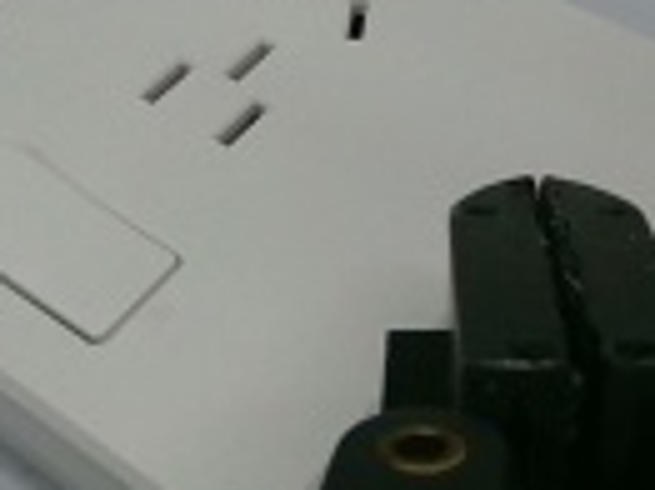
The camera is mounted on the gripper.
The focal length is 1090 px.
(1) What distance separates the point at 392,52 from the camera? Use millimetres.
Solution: 141 millimetres.
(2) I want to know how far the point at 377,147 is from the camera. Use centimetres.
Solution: 13.2 centimetres.
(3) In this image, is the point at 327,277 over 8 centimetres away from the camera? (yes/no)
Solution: Yes.
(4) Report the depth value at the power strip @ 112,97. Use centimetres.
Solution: 14.0 centimetres.
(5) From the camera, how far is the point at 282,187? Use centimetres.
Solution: 13.0 centimetres.
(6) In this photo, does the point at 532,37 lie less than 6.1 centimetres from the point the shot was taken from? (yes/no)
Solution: No.
